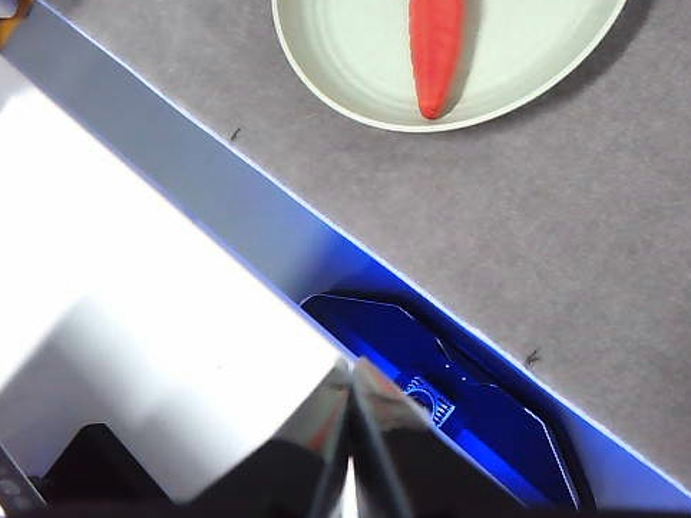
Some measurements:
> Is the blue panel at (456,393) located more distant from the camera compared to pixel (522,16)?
yes
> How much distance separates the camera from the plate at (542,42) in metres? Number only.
0.338
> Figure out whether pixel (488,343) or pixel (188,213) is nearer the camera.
pixel (488,343)
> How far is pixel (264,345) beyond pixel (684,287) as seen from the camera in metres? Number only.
0.067
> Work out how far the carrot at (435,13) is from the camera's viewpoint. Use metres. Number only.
0.338
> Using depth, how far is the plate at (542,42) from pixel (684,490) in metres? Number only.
0.227
